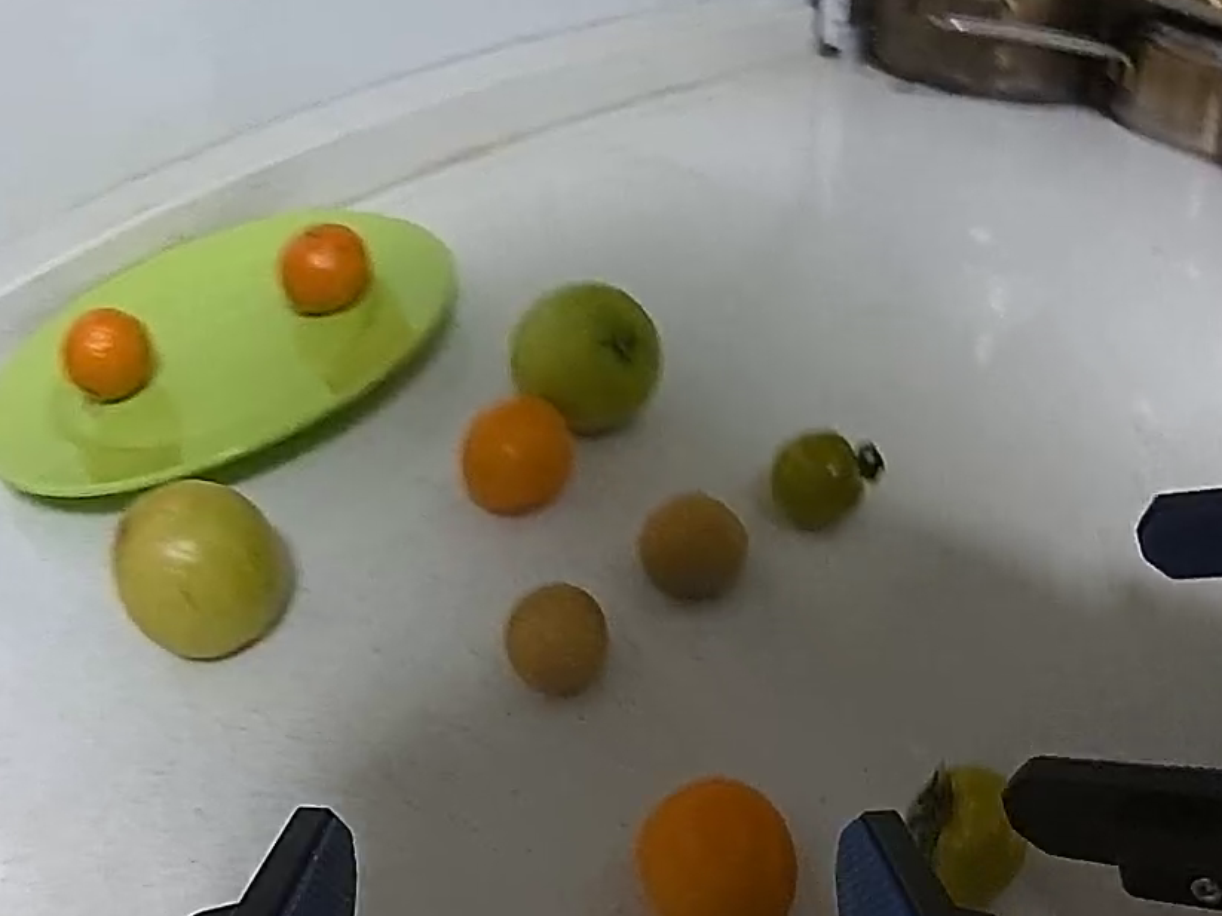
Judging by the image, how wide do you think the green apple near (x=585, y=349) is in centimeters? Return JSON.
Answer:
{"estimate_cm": 4.8}
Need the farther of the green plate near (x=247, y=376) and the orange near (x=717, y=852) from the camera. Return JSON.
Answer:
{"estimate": "green plate"}
